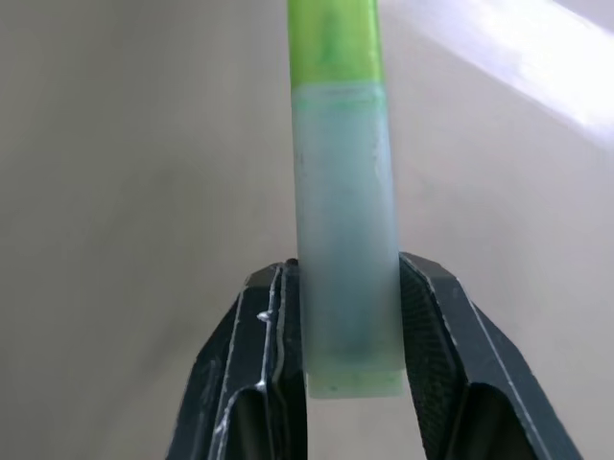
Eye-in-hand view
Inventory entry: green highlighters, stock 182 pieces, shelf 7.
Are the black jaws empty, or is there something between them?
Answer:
There is a slim, pale object with a bright green end between them.
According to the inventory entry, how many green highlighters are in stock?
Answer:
There are 182 pieces in stock.
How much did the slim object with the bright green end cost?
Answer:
Can't tell from the photo.
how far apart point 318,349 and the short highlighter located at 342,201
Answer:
3.3 centimeters
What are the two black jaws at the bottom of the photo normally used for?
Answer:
They are normally used for gripping and holding objects.
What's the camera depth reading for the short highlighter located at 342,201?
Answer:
8.5 centimeters
